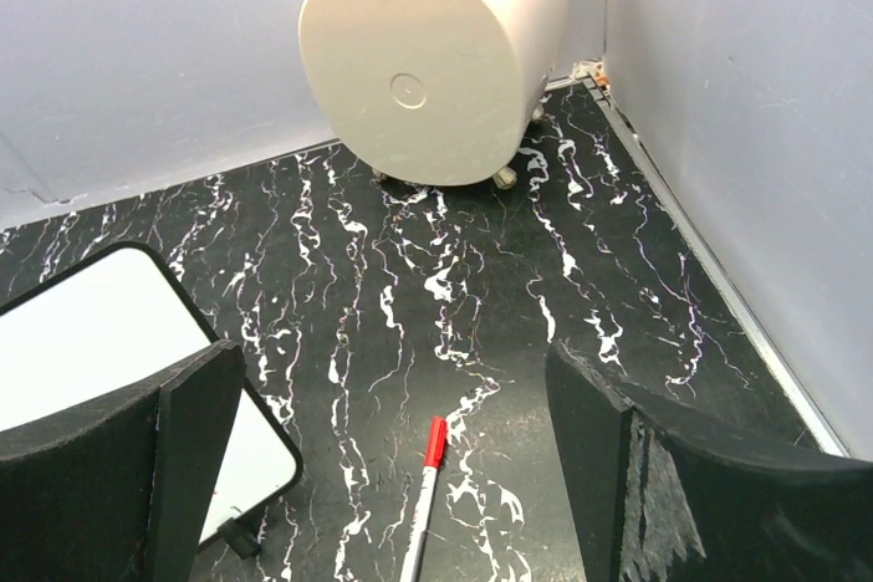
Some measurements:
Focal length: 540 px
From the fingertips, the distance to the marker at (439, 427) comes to 0.296 meters.
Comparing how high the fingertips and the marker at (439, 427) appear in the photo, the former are higher.
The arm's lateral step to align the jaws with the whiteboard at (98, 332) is 0.196 meters left.
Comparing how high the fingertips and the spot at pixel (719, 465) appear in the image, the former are higher.
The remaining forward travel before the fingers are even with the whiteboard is 0.119 meters.
